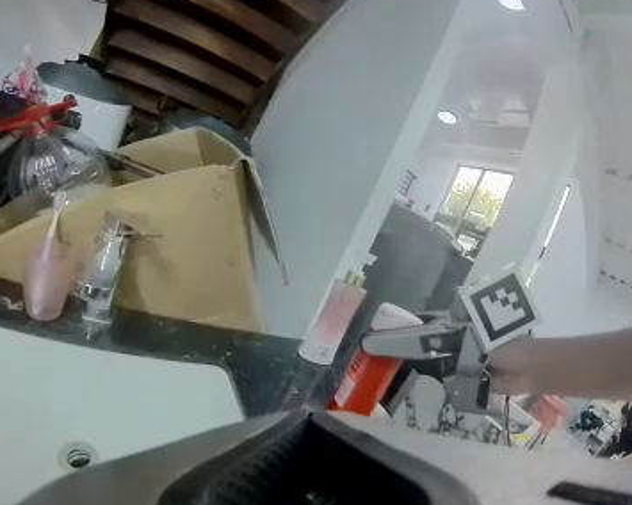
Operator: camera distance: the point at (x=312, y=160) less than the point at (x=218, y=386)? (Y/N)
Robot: N.
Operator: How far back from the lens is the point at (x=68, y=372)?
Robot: 282 millimeters.
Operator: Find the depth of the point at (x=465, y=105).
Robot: 1499 millimeters.
